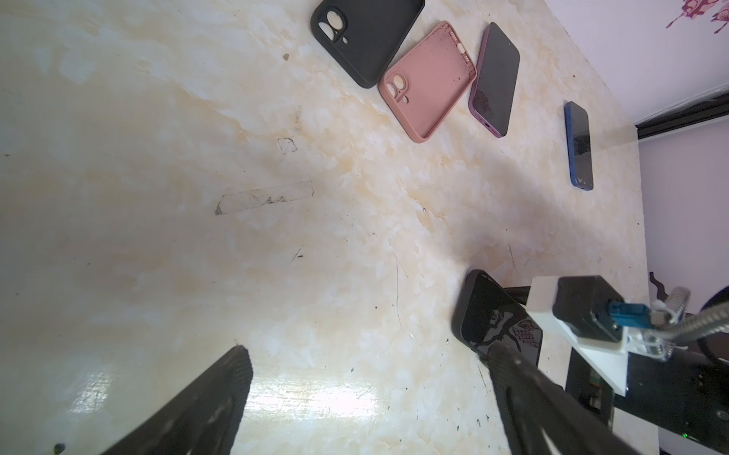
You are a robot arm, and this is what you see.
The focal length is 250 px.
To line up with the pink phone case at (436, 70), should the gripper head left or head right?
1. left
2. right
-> 2
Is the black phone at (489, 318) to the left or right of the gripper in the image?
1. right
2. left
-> 1
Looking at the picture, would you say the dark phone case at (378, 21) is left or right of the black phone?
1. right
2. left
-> 2
